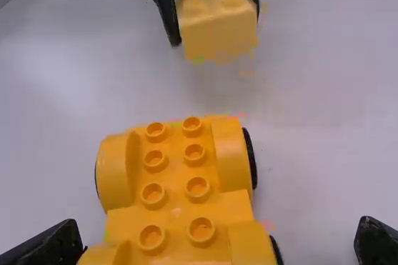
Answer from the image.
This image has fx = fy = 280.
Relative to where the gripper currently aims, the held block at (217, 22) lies 0.1 cm to the left and 6.2 cm up.
